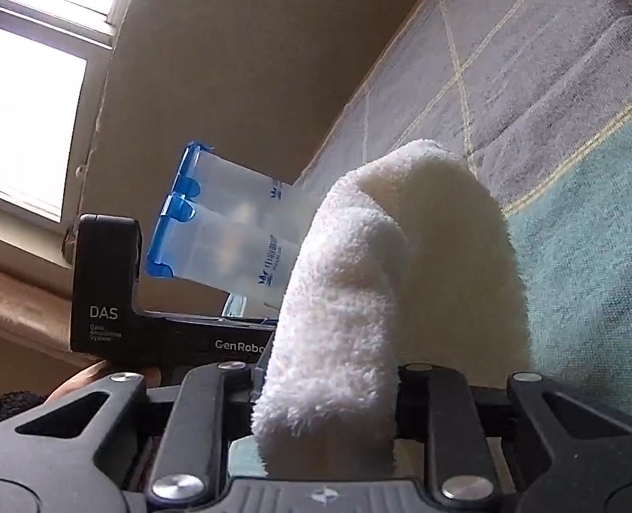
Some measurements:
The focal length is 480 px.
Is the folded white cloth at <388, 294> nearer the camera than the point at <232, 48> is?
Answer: Yes.
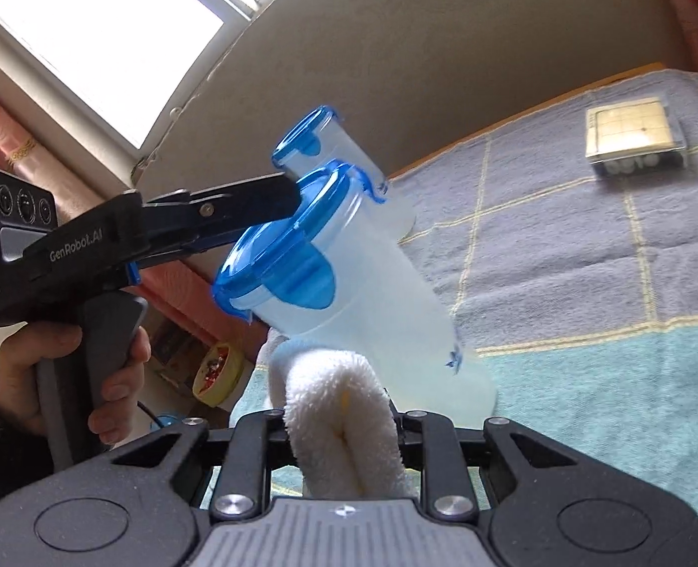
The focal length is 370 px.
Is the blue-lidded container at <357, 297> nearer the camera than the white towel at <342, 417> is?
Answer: No.
